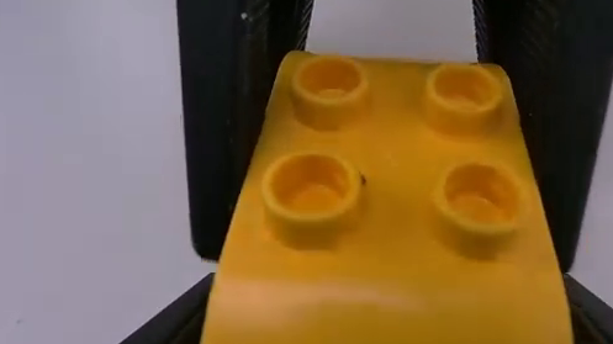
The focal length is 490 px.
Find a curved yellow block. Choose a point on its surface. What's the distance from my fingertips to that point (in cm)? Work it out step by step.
Where the fingertips would meet: pixel (383, 297), depth ≈ 9.5 cm
Curved yellow block: pixel (387, 280), depth ≈ 4.9 cm
Ahead = object depth - fingertip depth = 4.9 - 9.5 = -4.6 cm
Right of the fingertips ≈ 0.0 cm
Down from the fingertips ≈ -1.9 cm
Distance = sqrt(ahead^2 + right^2 + down^2) = sqrt((-4.6)^2 + 0.0^2 + (-1.9)^2) = 5.0 cm
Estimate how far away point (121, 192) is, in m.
0.128
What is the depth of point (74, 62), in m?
0.166
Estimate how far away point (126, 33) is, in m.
0.178
